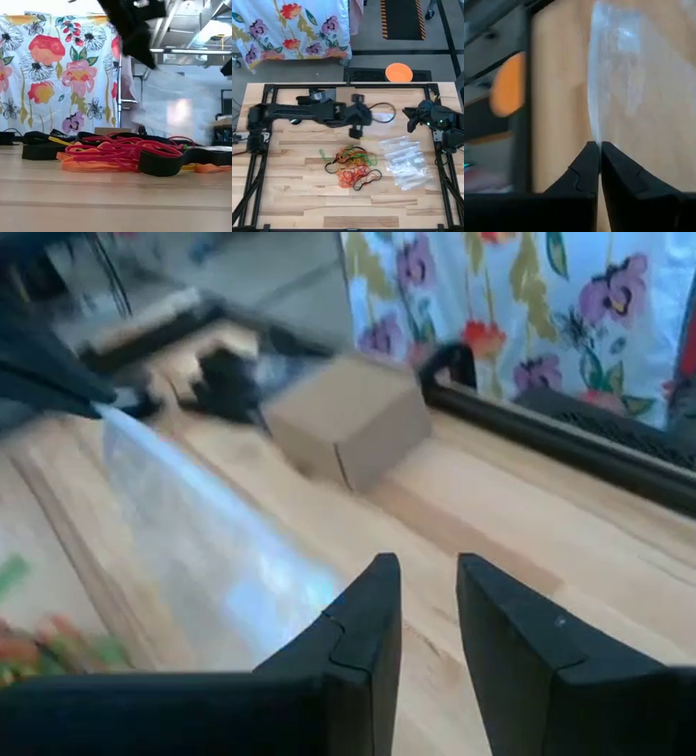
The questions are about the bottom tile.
(1) How far does the TCP still need to travel forward to reach the level of the cardboard box at column 349, row 422? Answer in cm. Round it. Format: JSON
Solution: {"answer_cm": 29}
(2) Looking at the image, is the cardboard box at column 349, row 422 situated on the gripper's left or right? Format: JSON
Solution: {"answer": "left"}
